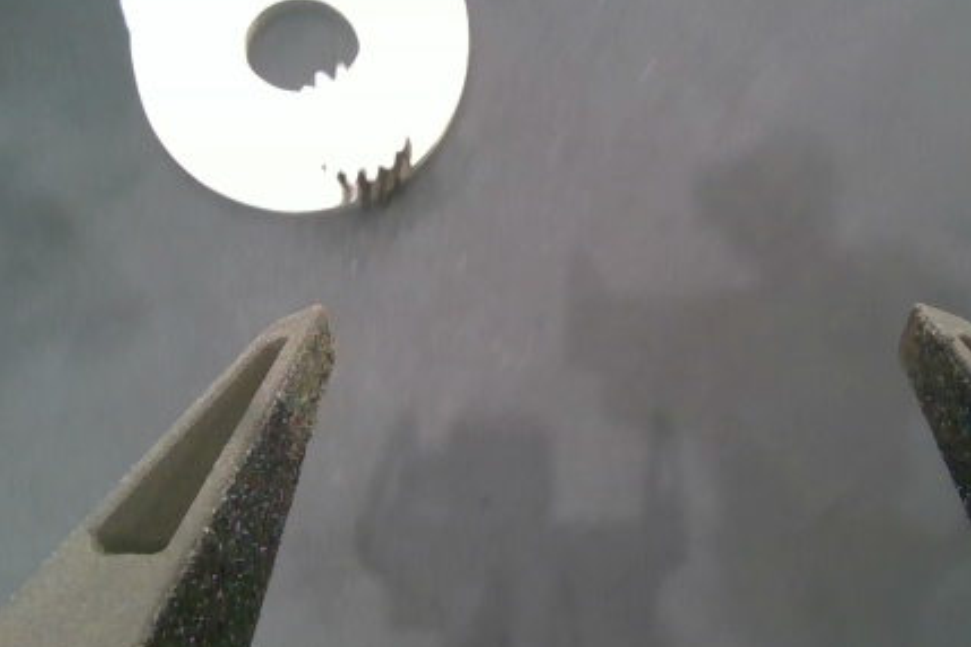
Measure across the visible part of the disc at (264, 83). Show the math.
True size ≈ 13.7 cm
Endpoints: (136, 83), (465, 83)
Size in pixels = 465 - 136 = 329 px
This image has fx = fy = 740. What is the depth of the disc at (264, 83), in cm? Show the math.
Distance from the camera = focal length · true size / size in pixels = 740 · 13.7 / 329 = 30.8 cm
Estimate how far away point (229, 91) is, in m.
0.307
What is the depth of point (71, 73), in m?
0.311
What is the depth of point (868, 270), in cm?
31.9
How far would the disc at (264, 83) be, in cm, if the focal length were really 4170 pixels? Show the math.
Distance from the camera = focal length · true size / size in pixels = 4170 · 13.7 / 329 = 173.6 cm
